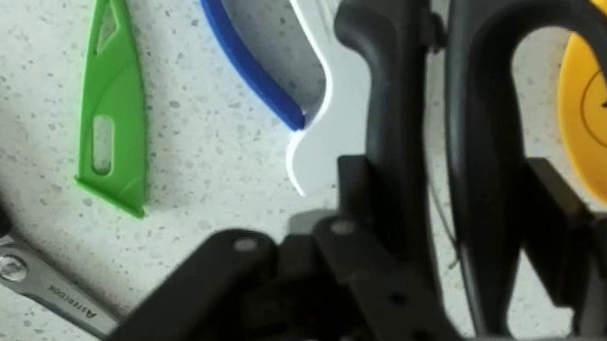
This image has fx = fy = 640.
Camera distance of point (37, 193)? 27.7 cm
Which one's further back, point (431, 279) or point (172, 107)? point (172, 107)
Tell me whether point (215, 106) is closer to the camera than the black scissors at (485, 119). no
Depth to point (296, 84), please. 24.5 cm
Depth reading at point (105, 127)? 25.7 cm
Could you tell me how far apart point (591, 246) and point (172, 107) really are? 17.4 cm
What's the z-distance of point (591, 246) from the camera? 12.3 cm
Distance between the black scissors at (485, 119) and point (105, 127) please 16.3 cm
